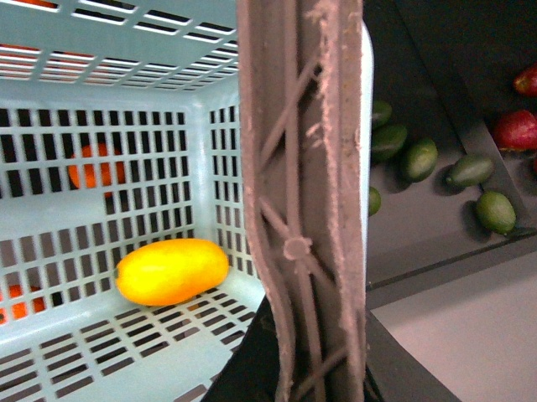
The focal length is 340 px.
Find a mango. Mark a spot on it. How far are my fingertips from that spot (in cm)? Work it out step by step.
Where the fingertips would meet: pixel (302, 266), depth ≈ 10.2 cm
Mango: pixel (172, 270), depth ≈ 29.5 cm
Ahead = object depth − fingertip depth = 29.5 − 10.2 = 19.3 cm
Right of the fingertips ≈ -9.5 cm
Down from the fingertips ≈ 3.8 cm
Total distance = √(ahead² + right² + down²) = √(19.3² + (-9.5)² + 3.8²) = 21.8 cm
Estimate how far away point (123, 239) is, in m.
0.316
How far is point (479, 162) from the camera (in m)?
0.611
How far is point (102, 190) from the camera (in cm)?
30.0
